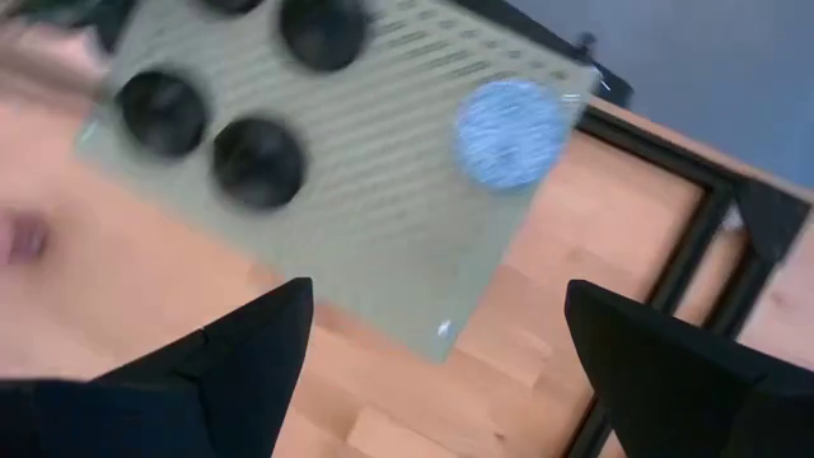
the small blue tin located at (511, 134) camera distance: 23 cm
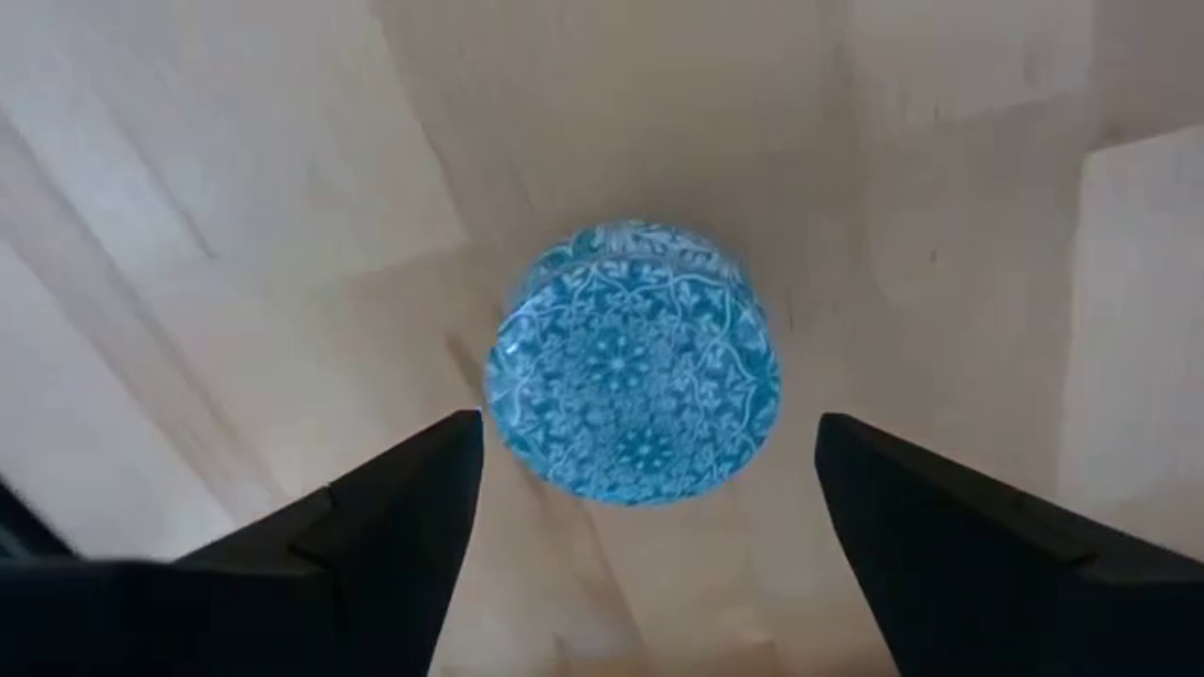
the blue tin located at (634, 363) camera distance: 11 cm
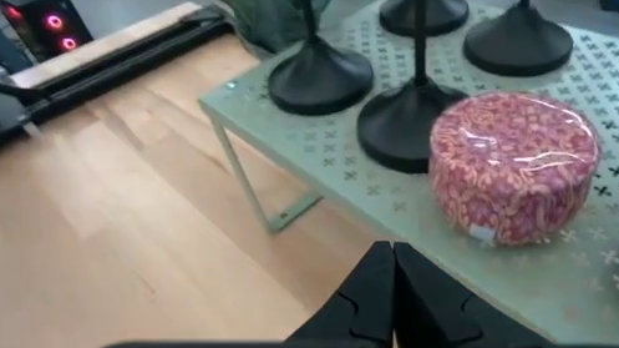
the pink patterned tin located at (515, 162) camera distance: 14 cm
